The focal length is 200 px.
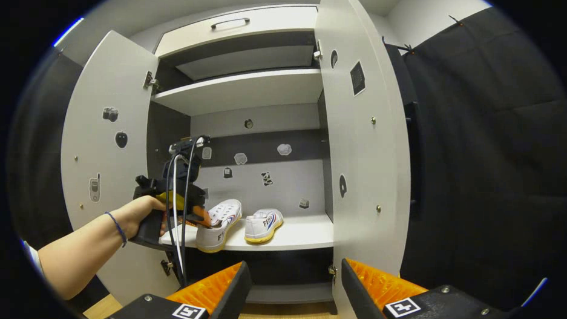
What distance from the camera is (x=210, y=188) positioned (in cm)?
70.1

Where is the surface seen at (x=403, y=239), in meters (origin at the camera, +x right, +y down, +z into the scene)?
(0.109, 0.081, 0.135)

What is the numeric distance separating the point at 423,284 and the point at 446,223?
49.0 centimetres

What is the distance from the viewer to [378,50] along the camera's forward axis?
0.143 metres

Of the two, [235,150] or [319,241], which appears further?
[235,150]

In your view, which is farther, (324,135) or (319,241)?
(324,135)

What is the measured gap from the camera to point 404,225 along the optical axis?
0.136 m

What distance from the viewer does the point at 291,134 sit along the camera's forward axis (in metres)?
0.697

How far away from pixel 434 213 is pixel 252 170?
0.986 meters

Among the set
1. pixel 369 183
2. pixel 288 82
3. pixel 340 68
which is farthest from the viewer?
pixel 288 82

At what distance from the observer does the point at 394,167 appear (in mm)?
144

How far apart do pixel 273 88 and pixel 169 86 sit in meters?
0.363

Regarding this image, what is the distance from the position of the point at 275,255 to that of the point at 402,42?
1638mm

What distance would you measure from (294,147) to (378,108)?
533mm

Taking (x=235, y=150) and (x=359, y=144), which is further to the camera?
(x=235, y=150)

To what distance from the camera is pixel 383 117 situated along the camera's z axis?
15.5 centimetres

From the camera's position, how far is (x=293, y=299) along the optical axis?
0.392 m

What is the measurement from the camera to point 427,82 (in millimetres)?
809

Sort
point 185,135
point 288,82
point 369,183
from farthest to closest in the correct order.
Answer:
point 185,135 → point 288,82 → point 369,183

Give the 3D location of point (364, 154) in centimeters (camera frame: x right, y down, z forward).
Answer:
(9.5, -0.8, 21.3)

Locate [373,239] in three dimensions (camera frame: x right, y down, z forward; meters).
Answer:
(0.101, 0.101, 0.183)

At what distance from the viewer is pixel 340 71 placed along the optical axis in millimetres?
266

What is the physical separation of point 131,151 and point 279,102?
20.32 inches
